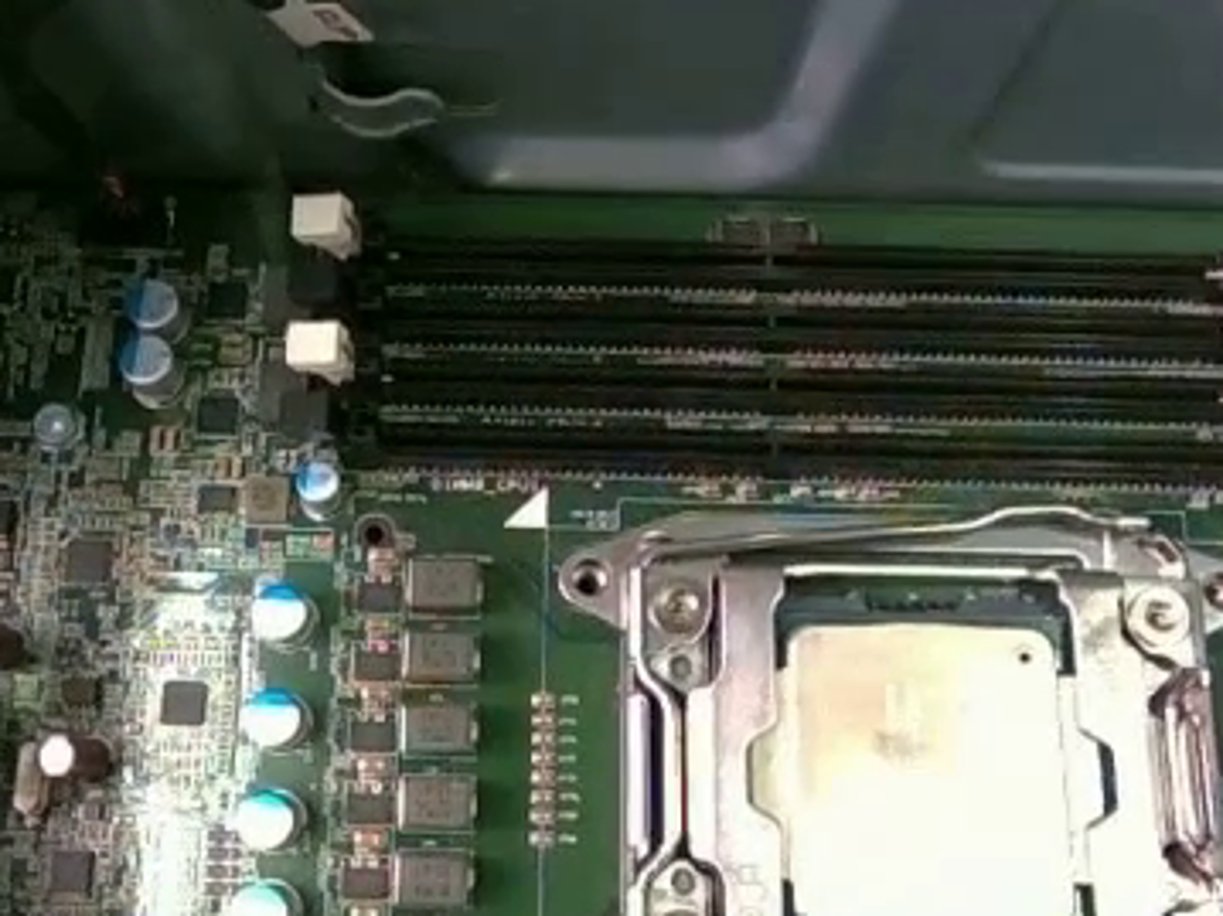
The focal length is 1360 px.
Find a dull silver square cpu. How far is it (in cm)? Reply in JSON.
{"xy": [928, 778], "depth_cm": 18.6}
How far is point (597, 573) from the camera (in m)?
0.202
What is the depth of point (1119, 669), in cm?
19.1
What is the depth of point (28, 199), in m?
0.218
